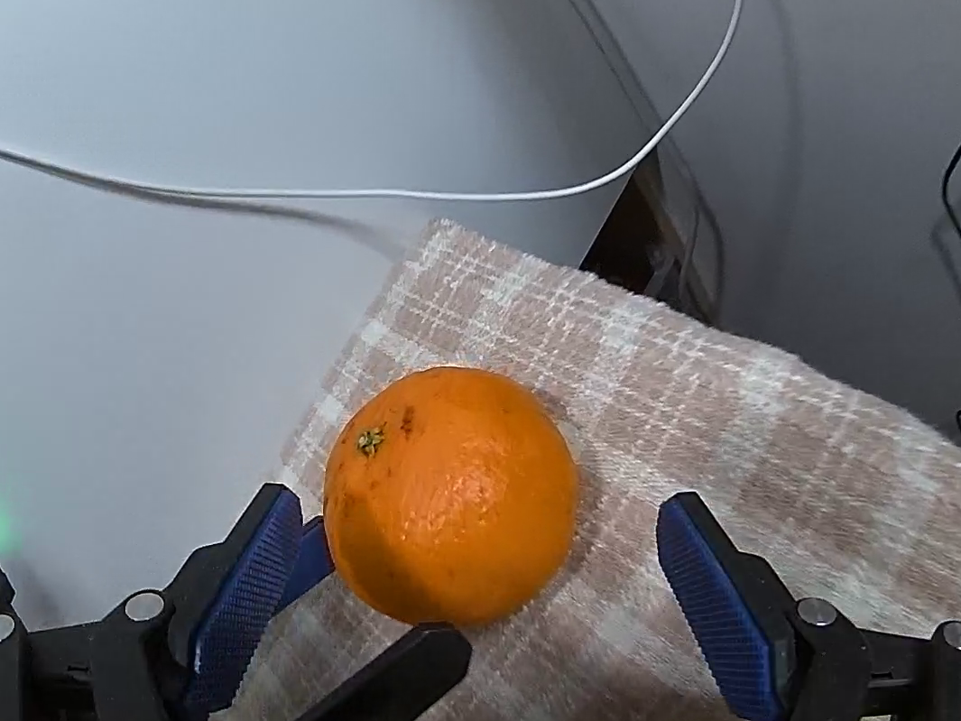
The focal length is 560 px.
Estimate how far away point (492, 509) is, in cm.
11.9
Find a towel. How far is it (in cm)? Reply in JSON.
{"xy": [785, 502], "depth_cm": 11.8}
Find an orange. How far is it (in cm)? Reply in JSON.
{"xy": [451, 493], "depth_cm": 12.0}
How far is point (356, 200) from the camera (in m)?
0.230
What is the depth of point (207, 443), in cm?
21.7
